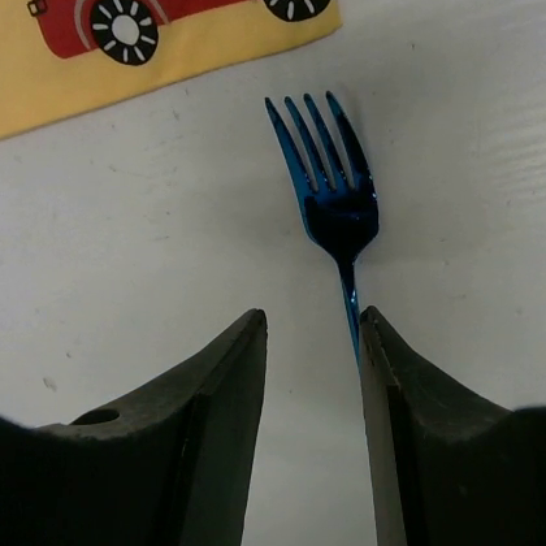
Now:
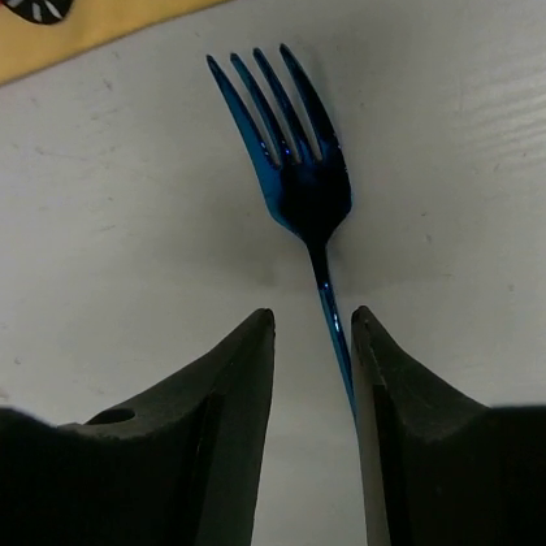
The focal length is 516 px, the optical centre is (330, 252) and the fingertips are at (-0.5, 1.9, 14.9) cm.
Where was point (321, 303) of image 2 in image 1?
[346, 316]
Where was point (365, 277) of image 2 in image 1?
[388, 294]
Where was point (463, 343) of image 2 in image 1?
[476, 361]
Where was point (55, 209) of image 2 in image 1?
[119, 219]
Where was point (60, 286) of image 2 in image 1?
[115, 288]
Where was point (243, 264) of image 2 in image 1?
[279, 277]
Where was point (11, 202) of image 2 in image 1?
[82, 210]
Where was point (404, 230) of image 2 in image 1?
[425, 254]
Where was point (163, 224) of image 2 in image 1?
[211, 237]
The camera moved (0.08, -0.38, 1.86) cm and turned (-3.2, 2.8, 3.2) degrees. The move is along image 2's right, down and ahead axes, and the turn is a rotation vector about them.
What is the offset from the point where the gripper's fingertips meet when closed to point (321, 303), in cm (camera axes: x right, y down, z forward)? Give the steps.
Match in image 1: (346, 316)
Lens distortion: small
Without the rotation = (346, 316) rotated by (3.2, -2.8, -3.2) degrees = (323, 287)
Parallax in y = 287 - 303 = -16 px
Pixels from centre = 287 - 252 = 35 px
Depth = (focal length · move down - pixels from centre · move ahead) / parallax = (516 · (-0.38) - 35 · 1.86) / (-16) = (-196.08 - 65.1) / (-16) = -261.18 / (-16) = 16.3 cm
Right of the camera = (x - centre x) · depth / focal length = (321 - 330) · 16.3 / 516 = -0.3 cm
Down from the camera = (y - centre y) · depth / focal length = (303 - 252) · 16.3 / 516 = 1.6 cm
From the fingertips = (right, down, depth) - fingertips = (-0.3, 1.6, 16.3) - (-0.5, 1.9, 14.9) = (0.2, -0.3, 1.4) cm
Between the fingers? maybe
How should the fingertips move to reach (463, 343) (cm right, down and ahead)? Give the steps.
Match in image 1: (476, 361)
Lens distortion: small
Without the rotation = (476, 361) rotated by (3.2, -2.8, -3.2) degrees = (453, 323)
Parallax in y = 323 - 343 = -20 px
Pixels from centre = 323 - 252 = 71 px
Depth = (focal length · move down - pixels from centre · move ahead) / parallax = (516 · (-0.38) - 71 · 1.86) / (-20) = (-196.08 - 132.06) / (-20) = -328.14 / (-20) = 16.4 cm
Right of the camera = (x - centre x) · depth / focal length = (463 - 330) · 16.4 / 516 = 4.2 cm
Down from the camera = (y - centre y) · depth / focal length = (343 - 252) · 16.4 / 516 = 2.9 cm
From the fingertips = (right, down, depth) - fingertips = (4.2, 2.9, 16.4) - (-0.5, 1.9, 14.9) = (4.7, 1.0, 1.5) cm
Between the fingers? no
